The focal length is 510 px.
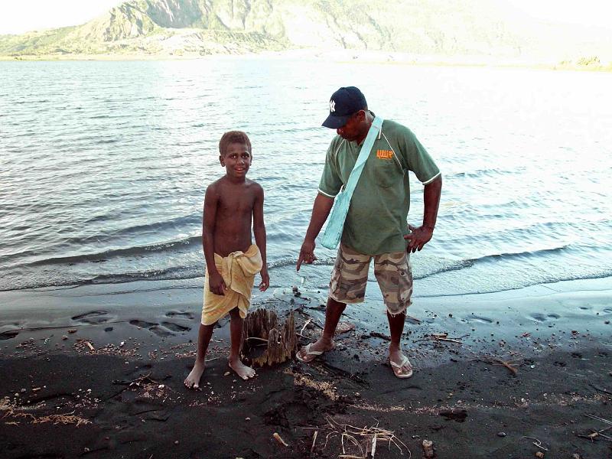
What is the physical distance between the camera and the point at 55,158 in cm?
1614

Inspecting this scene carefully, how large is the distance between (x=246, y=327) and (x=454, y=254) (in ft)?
16.5

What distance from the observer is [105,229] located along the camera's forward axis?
961 centimetres

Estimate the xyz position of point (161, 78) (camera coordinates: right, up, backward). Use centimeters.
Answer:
(-1740, 1824, -6156)

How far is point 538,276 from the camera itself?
7680 millimetres

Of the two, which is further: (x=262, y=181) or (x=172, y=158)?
(x=172, y=158)

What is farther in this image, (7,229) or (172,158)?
(172,158)

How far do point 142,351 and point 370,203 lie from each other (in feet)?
8.22

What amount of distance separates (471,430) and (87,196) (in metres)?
10.6

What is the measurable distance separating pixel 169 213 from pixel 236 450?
7.87 m

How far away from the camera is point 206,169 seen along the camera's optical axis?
1549 cm

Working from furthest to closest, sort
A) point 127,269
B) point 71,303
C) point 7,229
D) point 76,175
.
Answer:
point 76,175 > point 7,229 > point 127,269 > point 71,303

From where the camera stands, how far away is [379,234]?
4.10 meters

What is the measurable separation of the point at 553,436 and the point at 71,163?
604 inches

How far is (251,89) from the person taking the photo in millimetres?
47125

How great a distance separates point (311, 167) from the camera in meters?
16.2

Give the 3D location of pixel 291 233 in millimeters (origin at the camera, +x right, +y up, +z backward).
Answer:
(-271, -81, -9766)

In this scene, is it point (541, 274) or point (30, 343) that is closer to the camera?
point (30, 343)

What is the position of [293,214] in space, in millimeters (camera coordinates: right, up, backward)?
(-272, 321, -10992)

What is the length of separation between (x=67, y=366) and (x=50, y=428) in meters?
0.92

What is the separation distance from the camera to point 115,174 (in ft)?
46.9

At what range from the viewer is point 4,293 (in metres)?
6.63

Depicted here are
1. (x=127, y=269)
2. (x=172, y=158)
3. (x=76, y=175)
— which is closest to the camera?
(x=127, y=269)
